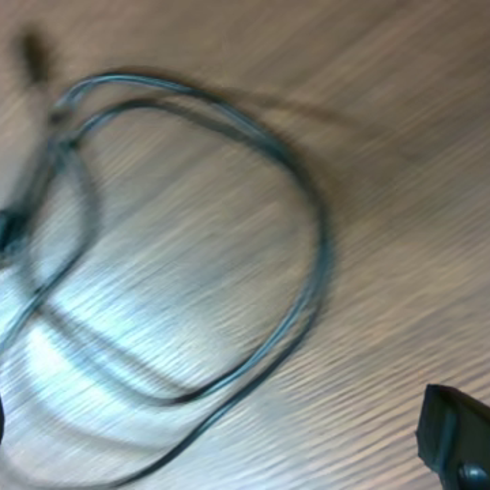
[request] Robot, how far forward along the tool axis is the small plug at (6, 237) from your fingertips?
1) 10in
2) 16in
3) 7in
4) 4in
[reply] 4
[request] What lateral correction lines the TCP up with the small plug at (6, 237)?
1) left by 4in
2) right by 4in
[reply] 1
